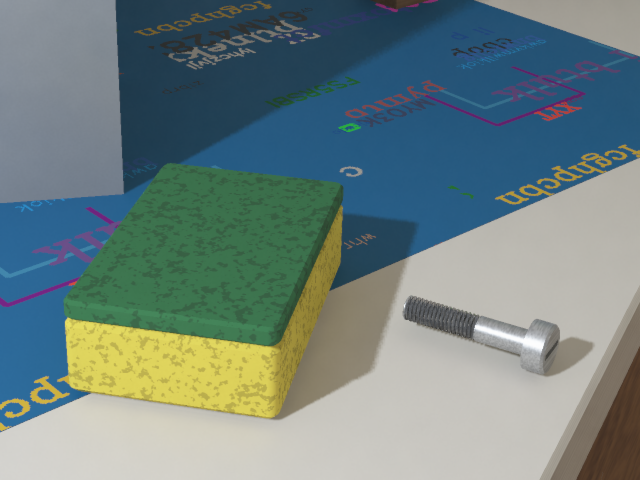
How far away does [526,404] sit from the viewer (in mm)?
381

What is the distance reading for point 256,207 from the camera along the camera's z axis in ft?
1.369

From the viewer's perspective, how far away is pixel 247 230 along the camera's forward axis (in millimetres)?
404

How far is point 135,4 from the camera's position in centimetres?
68.0

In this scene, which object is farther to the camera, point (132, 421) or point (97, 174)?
point (97, 174)

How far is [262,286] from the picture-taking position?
375 mm

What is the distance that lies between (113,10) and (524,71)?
224 millimetres

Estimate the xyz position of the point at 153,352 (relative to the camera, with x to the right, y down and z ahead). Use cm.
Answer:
(-4.5, 3.0, 36.6)

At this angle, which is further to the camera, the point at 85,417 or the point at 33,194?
the point at 33,194

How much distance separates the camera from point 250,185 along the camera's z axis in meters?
0.431

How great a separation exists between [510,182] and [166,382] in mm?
189

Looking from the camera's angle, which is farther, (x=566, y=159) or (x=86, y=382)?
(x=566, y=159)

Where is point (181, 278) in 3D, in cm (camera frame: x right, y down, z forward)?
(-3.9, 1.1, 37.7)

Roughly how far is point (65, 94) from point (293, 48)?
7.20 inches

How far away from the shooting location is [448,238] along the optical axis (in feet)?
1.533

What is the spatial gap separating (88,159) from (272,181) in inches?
3.25

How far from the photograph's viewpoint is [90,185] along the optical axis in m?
0.486
